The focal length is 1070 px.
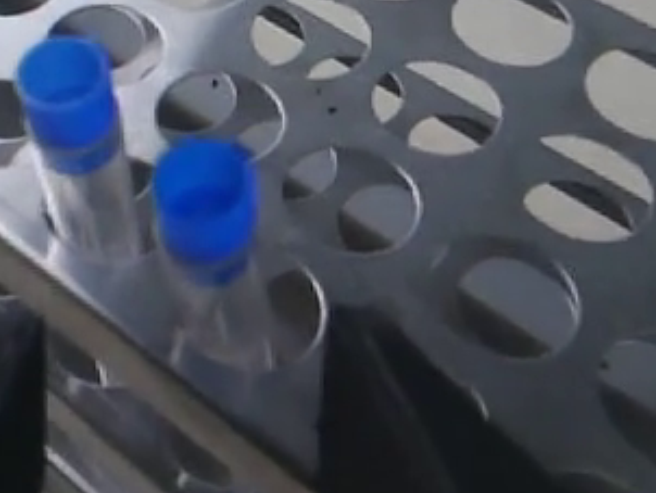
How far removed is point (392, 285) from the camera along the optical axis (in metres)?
0.16

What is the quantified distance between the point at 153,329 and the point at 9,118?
0.170 feet

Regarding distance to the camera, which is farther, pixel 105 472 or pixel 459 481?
pixel 105 472

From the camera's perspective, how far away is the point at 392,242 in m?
0.17

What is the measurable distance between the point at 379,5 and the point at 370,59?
0.56 inches

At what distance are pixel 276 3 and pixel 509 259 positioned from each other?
0.06m

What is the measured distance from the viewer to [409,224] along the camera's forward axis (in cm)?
16.9

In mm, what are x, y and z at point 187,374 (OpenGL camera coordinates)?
(-19, -17, -144)

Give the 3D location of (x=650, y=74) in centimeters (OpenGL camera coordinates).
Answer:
(9.4, 5.1, -32.6)

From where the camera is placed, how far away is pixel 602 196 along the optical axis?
0.18m

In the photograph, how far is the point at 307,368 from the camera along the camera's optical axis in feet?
0.49

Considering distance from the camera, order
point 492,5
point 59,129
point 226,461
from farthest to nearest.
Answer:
1. point 492,5
2. point 226,461
3. point 59,129

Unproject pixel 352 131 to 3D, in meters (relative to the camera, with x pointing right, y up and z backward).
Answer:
(0.004, 0.019, -0.176)

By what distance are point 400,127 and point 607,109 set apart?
152 millimetres

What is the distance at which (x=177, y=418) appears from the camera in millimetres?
150

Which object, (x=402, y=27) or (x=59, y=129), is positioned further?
(x=402, y=27)

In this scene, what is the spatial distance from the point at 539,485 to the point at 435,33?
0.387 ft

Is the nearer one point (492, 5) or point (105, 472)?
point (105, 472)

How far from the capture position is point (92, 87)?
0.12m

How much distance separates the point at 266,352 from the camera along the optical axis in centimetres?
14.9

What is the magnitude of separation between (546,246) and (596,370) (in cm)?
2.0

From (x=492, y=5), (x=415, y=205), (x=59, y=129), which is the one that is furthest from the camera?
(x=492, y=5)

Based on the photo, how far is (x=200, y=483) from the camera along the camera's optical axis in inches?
6.80
